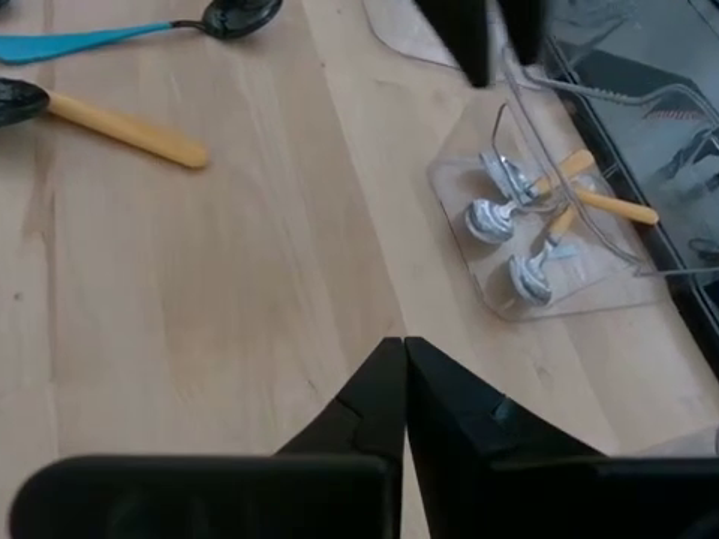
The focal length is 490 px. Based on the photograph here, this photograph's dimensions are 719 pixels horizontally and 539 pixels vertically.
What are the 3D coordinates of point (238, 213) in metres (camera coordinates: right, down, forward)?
(-0.072, -0.033, 0.289)

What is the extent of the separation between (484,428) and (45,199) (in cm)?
25.6

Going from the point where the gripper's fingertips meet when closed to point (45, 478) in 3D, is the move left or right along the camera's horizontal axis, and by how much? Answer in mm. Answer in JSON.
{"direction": "left", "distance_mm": 32}

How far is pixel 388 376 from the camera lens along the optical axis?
0.273 feet

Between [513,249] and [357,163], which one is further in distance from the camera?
[513,249]

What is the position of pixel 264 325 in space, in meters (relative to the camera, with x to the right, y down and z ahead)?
(-0.051, 0.030, 0.262)

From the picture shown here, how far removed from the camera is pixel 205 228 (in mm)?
275

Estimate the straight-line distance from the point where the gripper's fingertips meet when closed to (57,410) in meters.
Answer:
0.170

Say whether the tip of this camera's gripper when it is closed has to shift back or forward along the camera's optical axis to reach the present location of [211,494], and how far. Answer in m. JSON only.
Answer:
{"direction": "back", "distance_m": 0.074}

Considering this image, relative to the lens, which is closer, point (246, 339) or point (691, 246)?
point (246, 339)

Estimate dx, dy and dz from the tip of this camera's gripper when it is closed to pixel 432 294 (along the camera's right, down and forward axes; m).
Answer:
(0.039, -0.002, 0.217)

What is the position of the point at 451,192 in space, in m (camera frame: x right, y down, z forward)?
(0.073, -0.061, 0.386)

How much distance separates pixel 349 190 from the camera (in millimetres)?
338

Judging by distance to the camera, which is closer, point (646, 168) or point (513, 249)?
point (513, 249)

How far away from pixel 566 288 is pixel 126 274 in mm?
320

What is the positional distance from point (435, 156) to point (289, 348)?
0.712 ft

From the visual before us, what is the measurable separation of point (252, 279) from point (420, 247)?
0.126 m

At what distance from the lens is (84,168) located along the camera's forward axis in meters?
0.260

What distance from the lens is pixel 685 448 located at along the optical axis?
1.182 ft

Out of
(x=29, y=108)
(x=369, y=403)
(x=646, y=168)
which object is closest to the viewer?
(x=369, y=403)

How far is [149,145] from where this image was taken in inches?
10.94

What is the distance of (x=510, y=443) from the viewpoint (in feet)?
0.200

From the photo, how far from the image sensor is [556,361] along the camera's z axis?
0.346 metres

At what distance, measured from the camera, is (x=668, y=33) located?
345.4cm

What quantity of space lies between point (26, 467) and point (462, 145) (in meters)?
0.372

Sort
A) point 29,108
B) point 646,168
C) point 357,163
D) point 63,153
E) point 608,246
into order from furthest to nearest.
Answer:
1. point 646,168
2. point 608,246
3. point 357,163
4. point 63,153
5. point 29,108

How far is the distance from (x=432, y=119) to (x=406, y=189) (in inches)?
3.81
